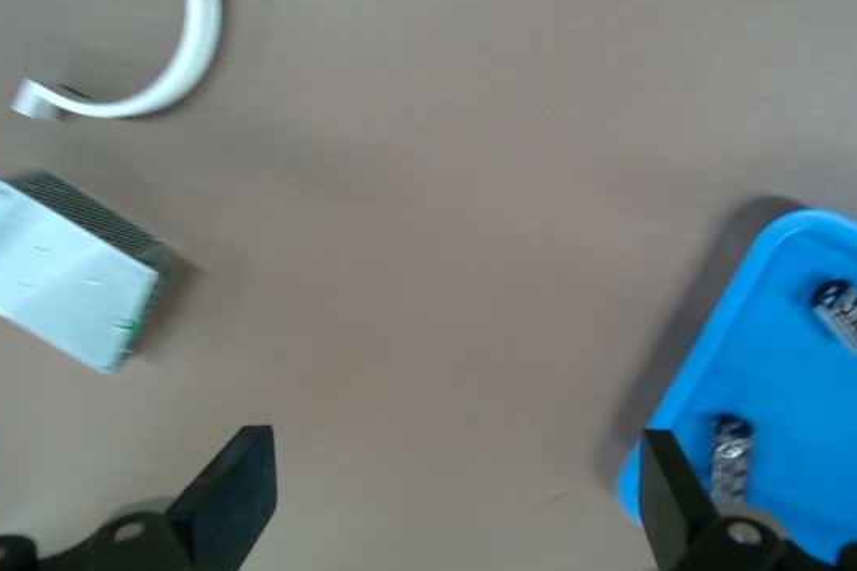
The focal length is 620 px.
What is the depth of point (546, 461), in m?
0.487
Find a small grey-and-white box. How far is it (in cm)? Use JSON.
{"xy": [67, 272], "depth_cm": 43.3}
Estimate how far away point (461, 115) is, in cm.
41.8
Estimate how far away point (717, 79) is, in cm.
39.7
